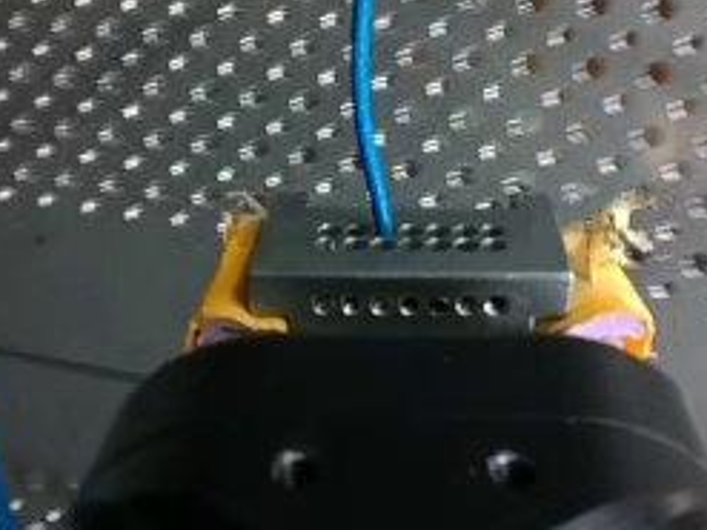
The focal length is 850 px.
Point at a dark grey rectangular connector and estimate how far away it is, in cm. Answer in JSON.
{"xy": [470, 276], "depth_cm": 11.2}
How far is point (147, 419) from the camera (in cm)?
8.0
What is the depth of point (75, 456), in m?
0.366
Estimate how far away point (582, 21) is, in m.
0.278
